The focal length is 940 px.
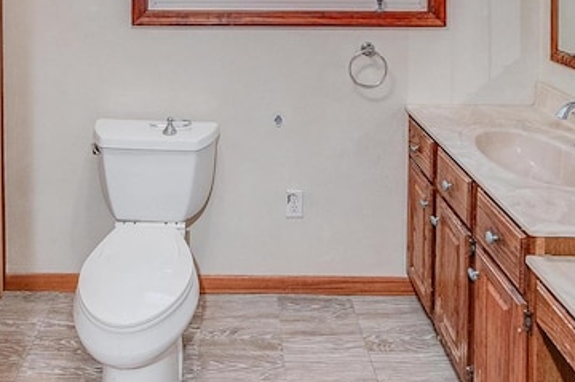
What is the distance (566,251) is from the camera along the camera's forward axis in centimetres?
215

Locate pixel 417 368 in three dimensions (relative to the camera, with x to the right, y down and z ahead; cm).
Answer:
(44, 60, 328)

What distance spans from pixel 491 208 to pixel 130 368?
1058mm

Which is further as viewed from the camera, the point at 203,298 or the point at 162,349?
the point at 203,298

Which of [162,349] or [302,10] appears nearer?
[162,349]

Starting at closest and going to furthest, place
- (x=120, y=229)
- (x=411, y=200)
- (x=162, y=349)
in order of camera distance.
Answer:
1. (x=162, y=349)
2. (x=120, y=229)
3. (x=411, y=200)

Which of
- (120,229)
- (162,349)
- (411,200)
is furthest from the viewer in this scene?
(411,200)

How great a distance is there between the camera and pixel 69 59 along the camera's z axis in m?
3.70

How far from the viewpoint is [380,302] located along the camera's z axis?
3.88m

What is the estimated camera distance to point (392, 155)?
3.85 metres

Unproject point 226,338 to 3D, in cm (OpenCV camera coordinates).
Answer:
(-23, 54, 348)

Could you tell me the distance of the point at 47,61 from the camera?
3692 millimetres

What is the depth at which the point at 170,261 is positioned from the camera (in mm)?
2900

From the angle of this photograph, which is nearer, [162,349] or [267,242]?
[162,349]

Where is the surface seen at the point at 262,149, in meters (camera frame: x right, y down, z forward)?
(-0.10, -0.17, 3.82)

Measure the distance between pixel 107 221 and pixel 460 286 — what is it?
1558 millimetres

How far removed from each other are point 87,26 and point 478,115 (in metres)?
1.55

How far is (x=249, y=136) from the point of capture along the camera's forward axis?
380 cm

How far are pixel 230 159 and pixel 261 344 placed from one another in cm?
79

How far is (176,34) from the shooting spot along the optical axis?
3.70 m

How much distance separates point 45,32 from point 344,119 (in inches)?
49.0

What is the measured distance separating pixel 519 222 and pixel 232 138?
1767mm

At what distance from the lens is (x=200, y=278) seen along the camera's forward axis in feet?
12.7
